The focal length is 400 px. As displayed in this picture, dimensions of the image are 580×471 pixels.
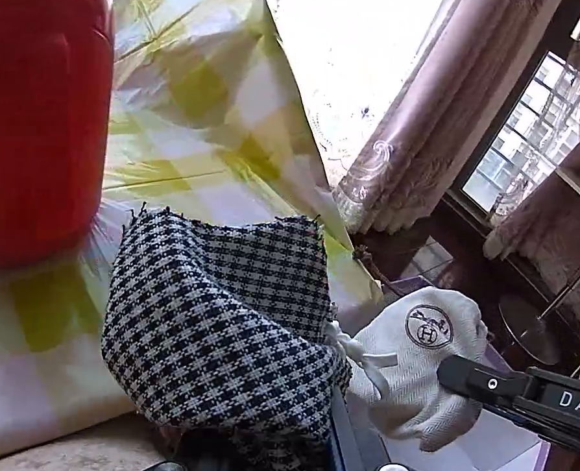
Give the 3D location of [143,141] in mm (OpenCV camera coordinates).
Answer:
(-145, -98, 376)

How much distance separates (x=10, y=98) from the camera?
14.5 centimetres

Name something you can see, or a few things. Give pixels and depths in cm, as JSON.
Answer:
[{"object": "checked tablecloth", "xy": [188, 93], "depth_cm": 42.5}, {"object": "red flask", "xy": [16, 73], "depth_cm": 14.0}]

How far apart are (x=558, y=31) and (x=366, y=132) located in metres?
1.37

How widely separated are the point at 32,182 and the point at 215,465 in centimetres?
17.6

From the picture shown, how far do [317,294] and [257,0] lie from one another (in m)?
0.41

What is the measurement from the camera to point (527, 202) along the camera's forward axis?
5.419ft

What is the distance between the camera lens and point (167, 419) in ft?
0.26

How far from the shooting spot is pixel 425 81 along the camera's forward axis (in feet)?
3.61

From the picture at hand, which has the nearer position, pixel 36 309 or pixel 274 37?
pixel 36 309

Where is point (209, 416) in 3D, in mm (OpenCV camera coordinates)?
(-17, 38, 77)

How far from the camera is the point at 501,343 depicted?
1.46 metres

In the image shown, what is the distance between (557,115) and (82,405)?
2.16 m

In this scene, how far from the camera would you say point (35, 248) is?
0.674ft

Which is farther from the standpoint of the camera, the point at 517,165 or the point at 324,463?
the point at 517,165

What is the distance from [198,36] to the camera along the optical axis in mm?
412

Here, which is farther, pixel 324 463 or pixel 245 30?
pixel 245 30

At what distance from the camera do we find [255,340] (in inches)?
3.28
